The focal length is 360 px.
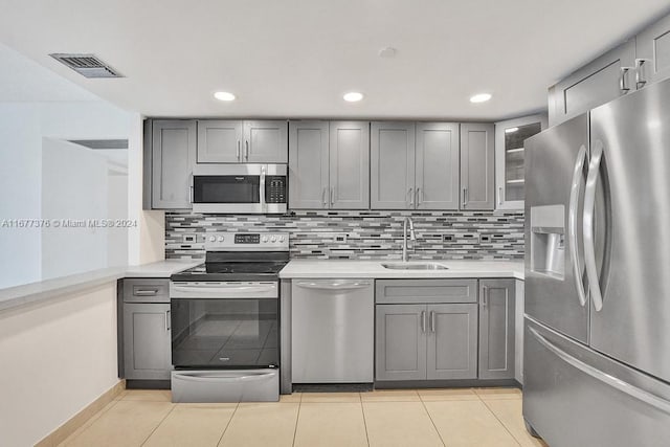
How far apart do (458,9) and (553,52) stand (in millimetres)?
720

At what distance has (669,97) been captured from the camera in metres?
1.16

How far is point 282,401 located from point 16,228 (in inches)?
118

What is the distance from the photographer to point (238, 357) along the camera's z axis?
2.48 metres

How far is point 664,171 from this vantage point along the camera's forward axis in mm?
1184

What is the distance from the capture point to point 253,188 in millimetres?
2941

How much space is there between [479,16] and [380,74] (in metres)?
0.69

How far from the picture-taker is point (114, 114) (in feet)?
10.7

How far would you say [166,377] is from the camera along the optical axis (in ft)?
8.46

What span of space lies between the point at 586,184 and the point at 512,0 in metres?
0.79

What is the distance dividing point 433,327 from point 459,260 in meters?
0.94

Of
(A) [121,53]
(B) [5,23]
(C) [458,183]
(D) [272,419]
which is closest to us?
(B) [5,23]

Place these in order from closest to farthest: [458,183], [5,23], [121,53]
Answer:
[5,23]
[121,53]
[458,183]

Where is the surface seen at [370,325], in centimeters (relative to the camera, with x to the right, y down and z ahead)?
(25, 72, 256)

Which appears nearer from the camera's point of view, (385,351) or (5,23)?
(5,23)

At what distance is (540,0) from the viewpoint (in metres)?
1.45

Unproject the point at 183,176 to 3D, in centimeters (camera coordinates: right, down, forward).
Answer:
(-125, -39, 298)

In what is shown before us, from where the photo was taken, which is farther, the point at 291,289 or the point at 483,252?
the point at 483,252

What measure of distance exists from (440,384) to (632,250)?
176cm

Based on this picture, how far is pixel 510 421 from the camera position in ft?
7.30

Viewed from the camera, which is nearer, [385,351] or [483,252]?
[385,351]

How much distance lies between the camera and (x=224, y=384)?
2.44 m

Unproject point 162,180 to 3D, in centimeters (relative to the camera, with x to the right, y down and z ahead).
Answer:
(-143, -36, 298)
